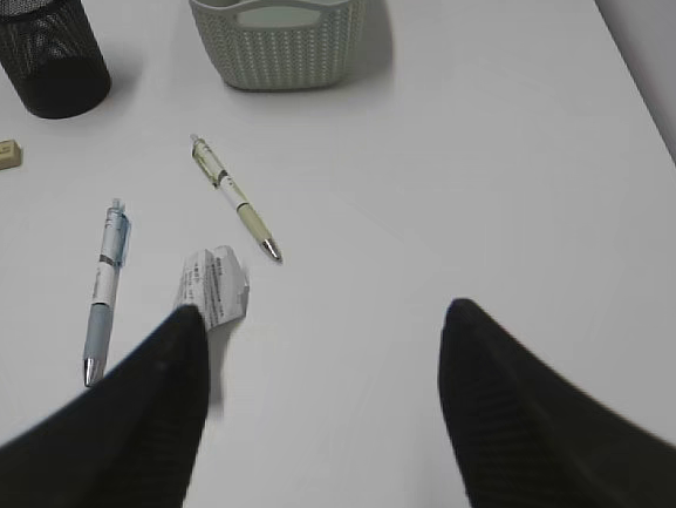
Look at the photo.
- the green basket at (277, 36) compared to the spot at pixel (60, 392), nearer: The spot at pixel (60, 392)
